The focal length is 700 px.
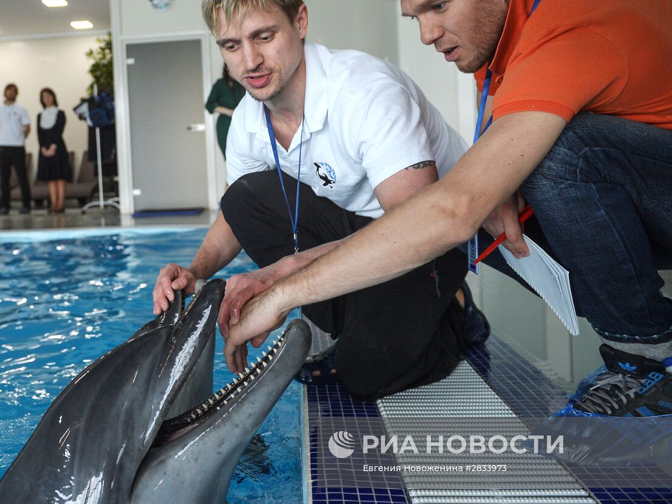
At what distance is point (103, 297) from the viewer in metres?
4.50

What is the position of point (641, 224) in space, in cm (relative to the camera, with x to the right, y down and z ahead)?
(71, -6, 161)

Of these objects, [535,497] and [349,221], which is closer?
[535,497]

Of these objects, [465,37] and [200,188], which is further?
[200,188]

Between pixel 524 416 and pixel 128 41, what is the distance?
1029 cm

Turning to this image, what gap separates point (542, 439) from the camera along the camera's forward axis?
65.9 inches

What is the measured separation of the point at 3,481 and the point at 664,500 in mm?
1237

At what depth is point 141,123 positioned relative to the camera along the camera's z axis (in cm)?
1107

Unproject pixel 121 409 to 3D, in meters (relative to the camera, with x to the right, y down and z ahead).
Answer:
(-0.36, 0.27, 1.18)

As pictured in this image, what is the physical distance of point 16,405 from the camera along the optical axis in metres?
2.64

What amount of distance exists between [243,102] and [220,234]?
0.47 metres

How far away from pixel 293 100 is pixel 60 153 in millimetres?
11021

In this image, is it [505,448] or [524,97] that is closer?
[524,97]

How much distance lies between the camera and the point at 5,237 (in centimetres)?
787

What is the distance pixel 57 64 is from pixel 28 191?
5125mm

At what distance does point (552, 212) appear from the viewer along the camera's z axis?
1573 millimetres

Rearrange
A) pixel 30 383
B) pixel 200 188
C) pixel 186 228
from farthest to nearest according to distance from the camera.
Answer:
pixel 200 188 → pixel 186 228 → pixel 30 383

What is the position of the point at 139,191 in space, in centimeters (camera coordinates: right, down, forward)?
(-318, -98, 1127)

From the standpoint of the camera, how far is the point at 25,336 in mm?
3602

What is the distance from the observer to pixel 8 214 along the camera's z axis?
1181 cm

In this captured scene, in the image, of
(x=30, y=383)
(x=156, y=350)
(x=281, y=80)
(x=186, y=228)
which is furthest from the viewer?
(x=186, y=228)

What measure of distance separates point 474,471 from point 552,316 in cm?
164

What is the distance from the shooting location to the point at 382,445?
5.66 feet
